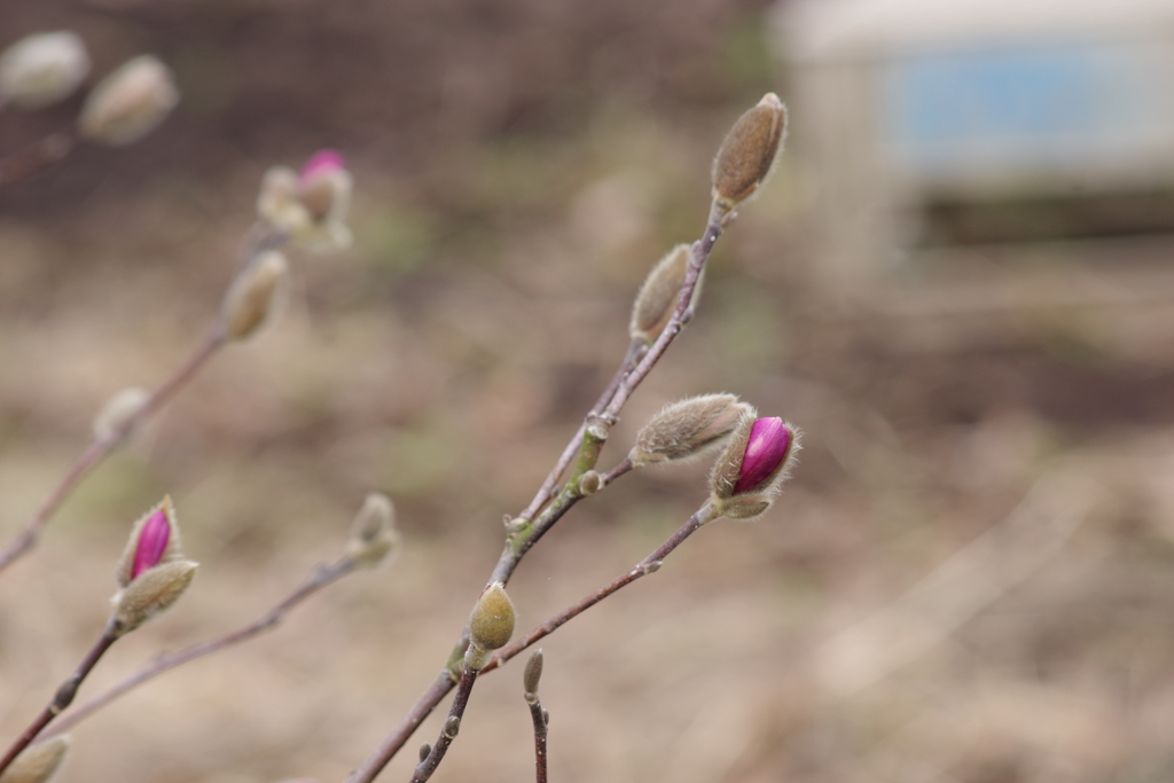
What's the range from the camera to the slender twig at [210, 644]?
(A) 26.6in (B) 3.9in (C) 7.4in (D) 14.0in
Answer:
D
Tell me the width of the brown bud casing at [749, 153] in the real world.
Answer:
0.4in
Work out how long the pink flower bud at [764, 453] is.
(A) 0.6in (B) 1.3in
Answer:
A
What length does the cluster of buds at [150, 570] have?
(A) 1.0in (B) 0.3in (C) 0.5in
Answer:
A
